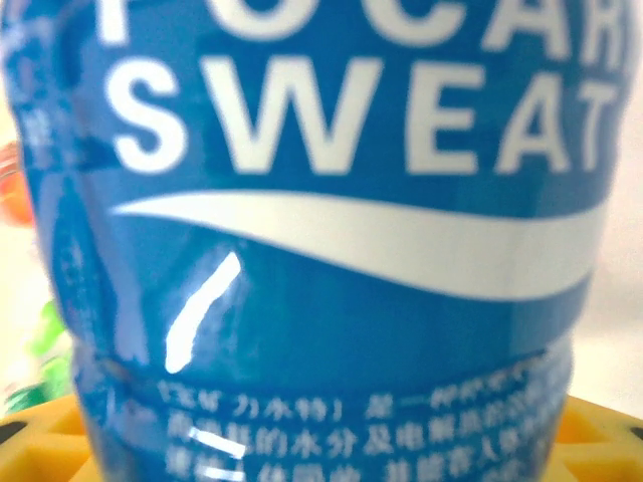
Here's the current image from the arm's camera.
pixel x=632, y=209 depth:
6 in.
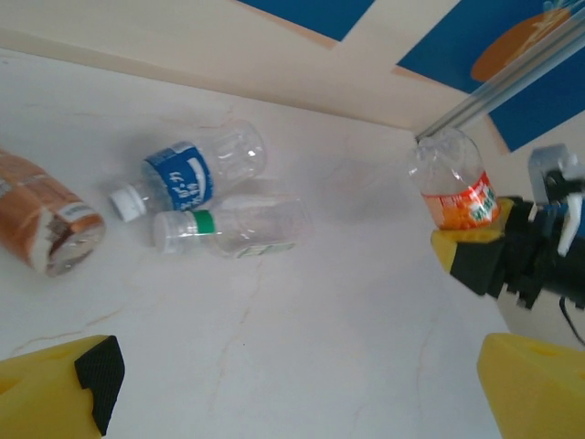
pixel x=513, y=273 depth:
12 in.
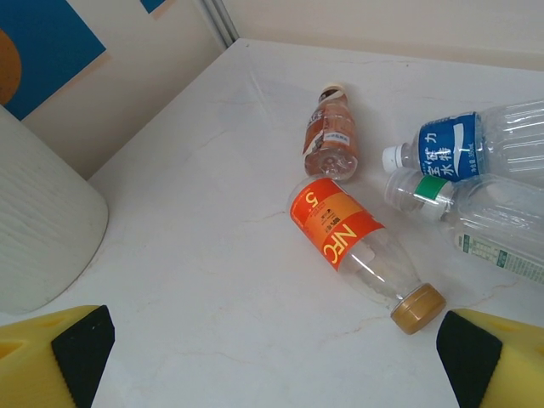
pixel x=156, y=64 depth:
27 in.
